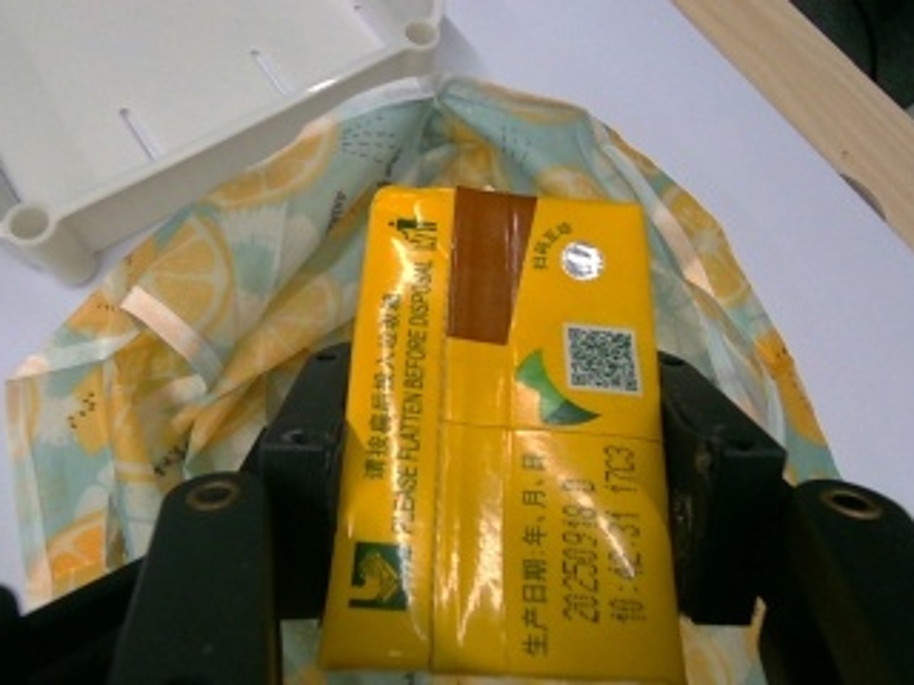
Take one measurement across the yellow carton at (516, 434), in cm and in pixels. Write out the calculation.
True span ≈ 4.1 cm
Endpoints: (348, 426), (662, 441)
Span in pixels = √((662 − 348)² + (441 − 426)²) = 314 px
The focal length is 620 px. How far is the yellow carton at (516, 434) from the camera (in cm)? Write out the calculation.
Distance = focal length × true span / span in pixels = 620 × 4.1 / 314 = 8.1 cm
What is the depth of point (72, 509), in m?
0.207
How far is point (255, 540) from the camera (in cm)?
6.2
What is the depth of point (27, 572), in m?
0.202
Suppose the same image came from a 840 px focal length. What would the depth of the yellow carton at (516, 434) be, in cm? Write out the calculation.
Distance = focal length × true span / span in pixels = 840 × 4.1 / 314 = 11.0 cm
